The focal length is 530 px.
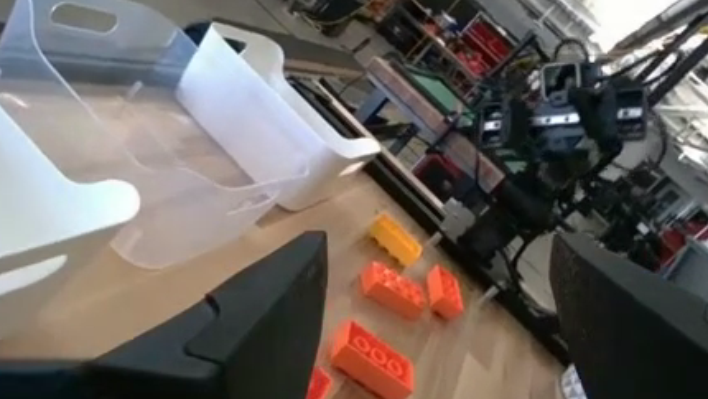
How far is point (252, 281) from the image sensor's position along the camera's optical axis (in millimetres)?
84

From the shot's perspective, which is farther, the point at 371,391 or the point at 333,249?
the point at 333,249

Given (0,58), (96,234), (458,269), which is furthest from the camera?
(458,269)

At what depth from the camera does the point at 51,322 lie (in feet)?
0.909

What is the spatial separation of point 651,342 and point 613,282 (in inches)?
0.46

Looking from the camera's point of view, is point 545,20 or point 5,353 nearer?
point 5,353

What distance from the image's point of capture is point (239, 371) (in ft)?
0.214

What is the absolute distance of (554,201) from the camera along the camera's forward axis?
66.8cm

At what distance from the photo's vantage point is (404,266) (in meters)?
0.617

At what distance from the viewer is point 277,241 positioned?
1.546ft

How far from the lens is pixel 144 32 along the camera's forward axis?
45.8 cm

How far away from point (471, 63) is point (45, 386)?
4.762 m

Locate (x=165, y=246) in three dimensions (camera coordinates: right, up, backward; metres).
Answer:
(-0.114, -0.028, -0.337)

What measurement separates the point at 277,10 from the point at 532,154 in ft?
13.608

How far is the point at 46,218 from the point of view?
0.270m

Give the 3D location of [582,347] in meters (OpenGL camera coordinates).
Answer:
(0.040, -0.026, -0.091)

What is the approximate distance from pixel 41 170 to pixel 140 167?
0.055m

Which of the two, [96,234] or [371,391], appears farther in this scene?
[371,391]

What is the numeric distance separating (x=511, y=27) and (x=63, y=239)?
190.96 inches

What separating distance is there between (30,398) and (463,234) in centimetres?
75.6

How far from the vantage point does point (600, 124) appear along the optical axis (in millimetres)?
577

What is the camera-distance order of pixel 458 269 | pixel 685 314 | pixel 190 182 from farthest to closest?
pixel 458 269 > pixel 190 182 > pixel 685 314

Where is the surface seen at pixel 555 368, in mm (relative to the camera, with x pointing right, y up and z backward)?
(268, -224, -700)
